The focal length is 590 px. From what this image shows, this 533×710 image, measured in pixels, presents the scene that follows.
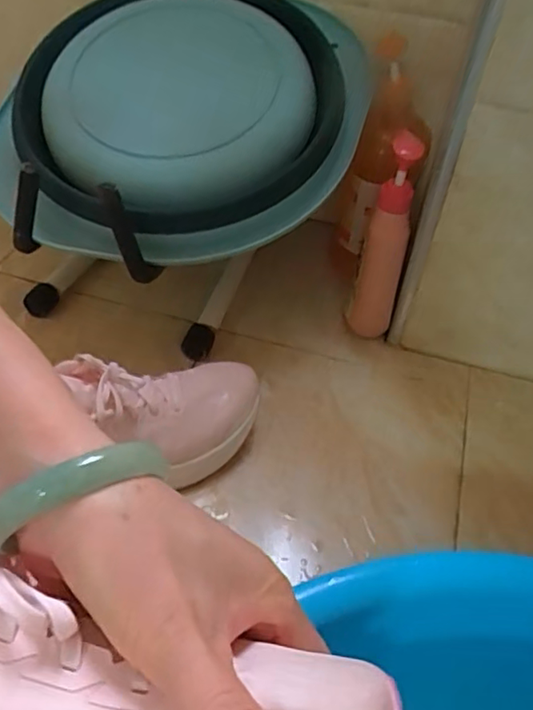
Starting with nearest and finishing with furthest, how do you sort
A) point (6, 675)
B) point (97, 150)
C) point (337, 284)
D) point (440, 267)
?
point (6, 675), point (97, 150), point (440, 267), point (337, 284)

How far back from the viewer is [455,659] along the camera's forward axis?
0.336 meters

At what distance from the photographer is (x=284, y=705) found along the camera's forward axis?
17.1 centimetres

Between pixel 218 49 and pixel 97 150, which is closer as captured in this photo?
pixel 97 150

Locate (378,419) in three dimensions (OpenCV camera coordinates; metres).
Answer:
(0.118, 0.068, 0.619)

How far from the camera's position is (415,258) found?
0.622 m

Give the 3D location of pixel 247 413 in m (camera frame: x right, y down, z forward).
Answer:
(-0.018, 0.056, 0.565)

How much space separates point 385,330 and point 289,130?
248mm

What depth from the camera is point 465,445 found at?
60.5 centimetres

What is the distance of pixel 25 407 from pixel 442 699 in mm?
291

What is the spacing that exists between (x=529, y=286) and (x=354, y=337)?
0.643ft

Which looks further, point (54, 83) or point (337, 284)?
point (337, 284)

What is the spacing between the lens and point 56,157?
582 millimetres

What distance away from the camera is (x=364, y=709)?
0.173 m

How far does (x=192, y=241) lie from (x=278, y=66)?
0.716 feet

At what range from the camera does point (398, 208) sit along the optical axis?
24.89 inches

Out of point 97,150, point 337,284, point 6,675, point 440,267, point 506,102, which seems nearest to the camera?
point 6,675

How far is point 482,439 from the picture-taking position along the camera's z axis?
0.609m

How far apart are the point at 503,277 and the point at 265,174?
0.877 ft

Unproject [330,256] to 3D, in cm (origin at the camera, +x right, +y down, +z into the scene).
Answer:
(8.3, -12.9, 77.6)

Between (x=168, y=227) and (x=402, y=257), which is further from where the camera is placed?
(x=402, y=257)

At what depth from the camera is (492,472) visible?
1.894 ft

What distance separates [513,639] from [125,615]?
25.6cm
